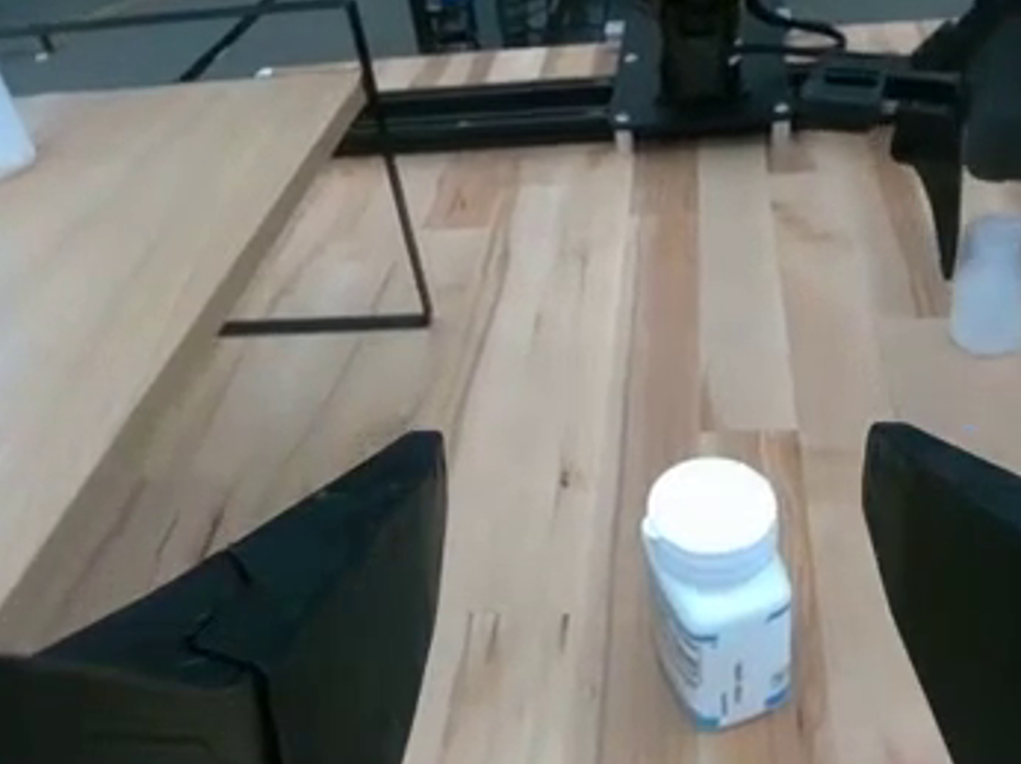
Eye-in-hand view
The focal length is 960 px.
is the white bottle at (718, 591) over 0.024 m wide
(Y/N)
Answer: Y
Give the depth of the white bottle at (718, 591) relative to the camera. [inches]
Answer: 11.3 in
